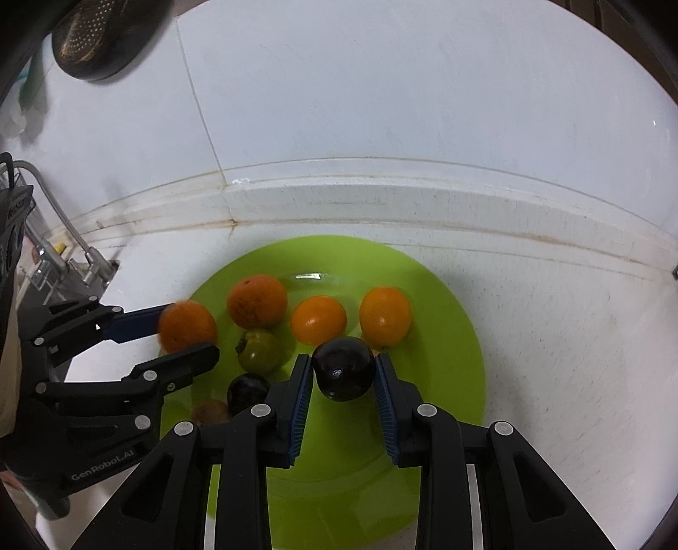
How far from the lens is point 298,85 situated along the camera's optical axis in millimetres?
154

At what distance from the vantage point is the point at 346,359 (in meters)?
0.106

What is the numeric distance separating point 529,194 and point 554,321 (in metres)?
0.118

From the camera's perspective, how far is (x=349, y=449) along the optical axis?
4.86 inches

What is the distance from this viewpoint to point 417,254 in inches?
8.37

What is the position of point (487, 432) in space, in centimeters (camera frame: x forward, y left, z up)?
(6.5, -4.7, -4.6)

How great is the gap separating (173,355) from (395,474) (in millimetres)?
128

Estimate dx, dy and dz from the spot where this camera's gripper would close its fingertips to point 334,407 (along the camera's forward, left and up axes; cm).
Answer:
(1.1, 0.6, -3.1)

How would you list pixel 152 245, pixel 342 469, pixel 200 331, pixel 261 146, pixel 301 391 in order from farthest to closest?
pixel 152 245
pixel 261 146
pixel 200 331
pixel 342 469
pixel 301 391

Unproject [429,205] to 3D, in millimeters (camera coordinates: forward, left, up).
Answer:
(215, -77, 76)

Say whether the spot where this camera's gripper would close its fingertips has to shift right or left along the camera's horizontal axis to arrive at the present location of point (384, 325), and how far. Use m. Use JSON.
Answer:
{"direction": "right", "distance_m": 0.023}

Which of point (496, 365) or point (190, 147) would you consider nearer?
point (496, 365)

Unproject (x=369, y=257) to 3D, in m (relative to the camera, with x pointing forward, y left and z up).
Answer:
(0.190, -0.020, 0.025)

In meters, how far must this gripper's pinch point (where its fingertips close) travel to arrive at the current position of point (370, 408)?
0.035

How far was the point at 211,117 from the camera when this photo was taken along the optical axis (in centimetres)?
17.7

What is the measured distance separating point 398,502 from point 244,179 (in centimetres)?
28.5

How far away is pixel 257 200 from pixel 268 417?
0.219m

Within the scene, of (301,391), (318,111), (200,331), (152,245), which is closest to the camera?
(301,391)

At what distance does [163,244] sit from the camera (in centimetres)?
26.6

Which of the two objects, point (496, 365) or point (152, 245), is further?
point (152, 245)

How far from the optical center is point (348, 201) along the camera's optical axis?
227 mm

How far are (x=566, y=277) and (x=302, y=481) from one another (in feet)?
0.894

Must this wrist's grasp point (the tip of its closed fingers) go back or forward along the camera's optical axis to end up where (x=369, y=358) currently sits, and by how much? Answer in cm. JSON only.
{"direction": "back", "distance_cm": 1.9}

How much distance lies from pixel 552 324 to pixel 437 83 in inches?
8.09

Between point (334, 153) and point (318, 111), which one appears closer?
point (318, 111)

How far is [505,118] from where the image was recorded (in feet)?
0.470

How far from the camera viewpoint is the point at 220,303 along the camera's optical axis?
0.181 metres
